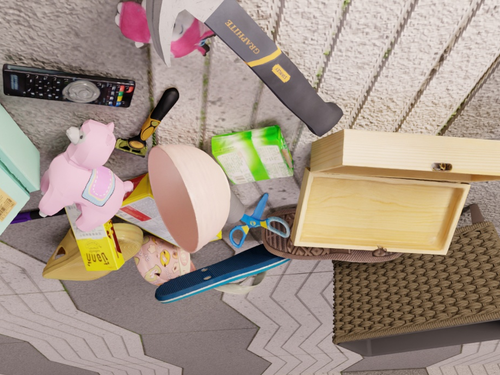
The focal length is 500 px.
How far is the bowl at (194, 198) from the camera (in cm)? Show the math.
Edge pixels: (190, 146), (190, 253)
Physical span across the view ≈ 14.7 cm
Span in pixels = 253 - 146 = 107 px
Depth = focal length · physical span / span in pixels = 500 · 14.7 / 107 = 68.7 cm
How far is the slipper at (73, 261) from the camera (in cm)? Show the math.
Edge pixels: (49, 259), (141, 246)
Physical span across the view ≈ 16.8 cm
Span in pixels = √((141 - 49)² + (259 - 246)²) = 93 px
Depth = focal length · physical span / span in pixels = 500 · 16.8 / 93 = 90.3 cm
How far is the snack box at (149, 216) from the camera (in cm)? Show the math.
Edge pixels: (146, 173), (179, 246)
Physical span across the view ≈ 13.3 cm
Span in pixels = √((179 - 146)² + (246 - 173)²) = 80 px
Depth = focal length · physical span / span in pixels = 500 · 13.3 / 80 = 83.1 cm
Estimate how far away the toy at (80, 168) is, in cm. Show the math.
Edge pixels: (87, 119), (87, 231)
Physical span across the view ≈ 14.9 cm
Span in pixels = 231 - 119 = 112 px
Depth = focal length · physical span / span in pixels = 500 · 14.9 / 112 = 66.5 cm
